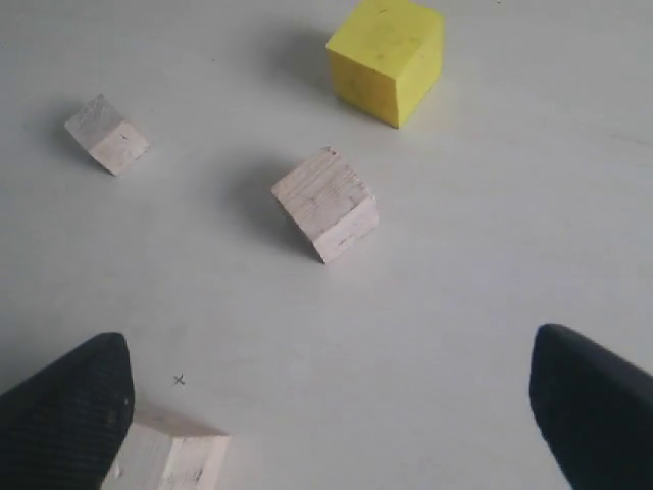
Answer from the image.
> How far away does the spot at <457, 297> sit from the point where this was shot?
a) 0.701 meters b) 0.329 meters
b
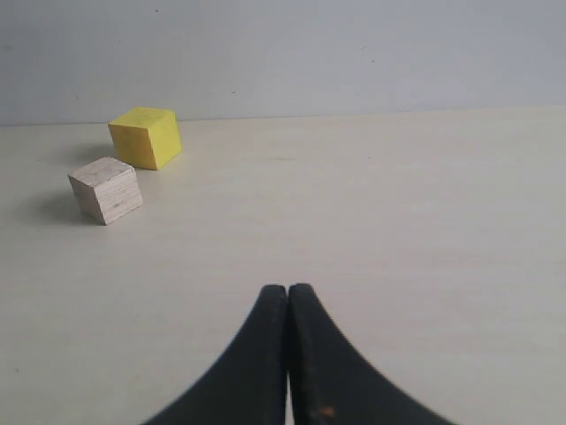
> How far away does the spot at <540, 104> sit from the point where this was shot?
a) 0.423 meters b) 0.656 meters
b
